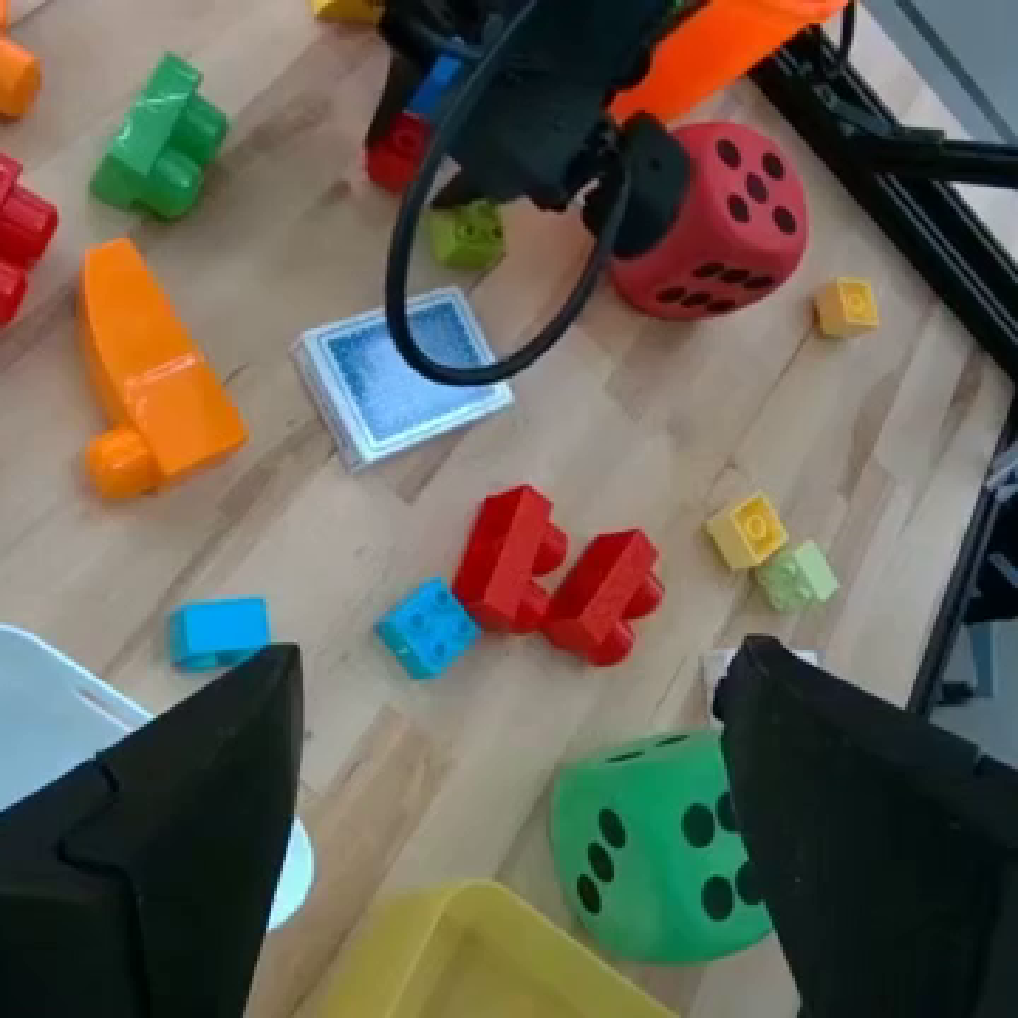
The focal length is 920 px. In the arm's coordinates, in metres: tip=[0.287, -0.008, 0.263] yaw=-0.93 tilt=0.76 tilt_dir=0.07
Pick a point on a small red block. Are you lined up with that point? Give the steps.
Small red block: pixel (609, 592)
Spot straight below the gripper: (124, 746)
Offset right in the image ≈ 0.208 m
Offset up in the image ≈ 0.072 m
Image right, in the arm's axes = (cos(yaw), sin(yaw)) = (cos(-0.93), sin(-0.93)) = (0.598, -0.802)
Image up, in the arm's axes = (-sin(yaw), cos(yaw)) = (0.802, 0.598)
Move = offset right × image right + offset up × image up = 0.208 × (0.598, -0.802) + 0.072 × (0.802, 0.598) = (0.182, -0.124) m
Target = tip + move = (0.287, -0.008) + (0.182, -0.124) = (0.469, -0.132) m
Distance to move = √(0.182² + (-0.124)²) = 0.220 m
Lined up (within 0.02 m)? 0.220 ≥ 0.02, so no
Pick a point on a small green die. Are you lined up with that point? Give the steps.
Small green die: pixel (465, 230)
Spot straight below the gripper: (124, 746)
Offset right in the image ≈ 0.141 m
Offset up in the image ≈ 0.253 m
Image right, in the arm's axes = (cos(yaw), sin(yaw)) = (cos(-0.93), sin(-0.93)) = (0.598, -0.802)
Image up, in the arm's axes = (-sin(yaw), cos(yaw)) = (0.802, 0.598)
Move = offset right × image right + offset up × image up = 0.141 × (0.598, -0.802) + 0.253 × (0.802, 0.598) = (0.287, 0.038) m
Target = tip + move = (0.287, -0.008) + (0.287, 0.038) = (0.574, 0.030) m
Distance to move = √(0.287² + 0.038²) = 0.290 m
Lined up (within 0.02 m)? 0.290 ≥ 0.02, so no
